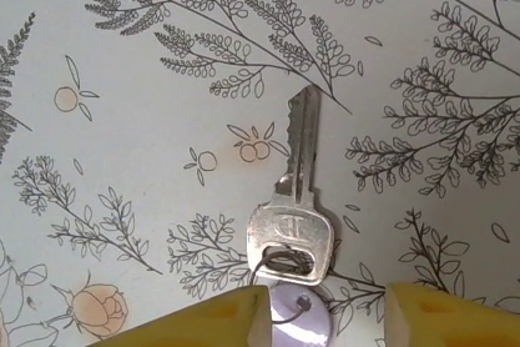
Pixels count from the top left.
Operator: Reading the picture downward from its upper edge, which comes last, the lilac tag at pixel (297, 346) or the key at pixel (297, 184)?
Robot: the lilac tag
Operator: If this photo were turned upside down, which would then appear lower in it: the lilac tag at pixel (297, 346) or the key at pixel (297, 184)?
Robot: the key
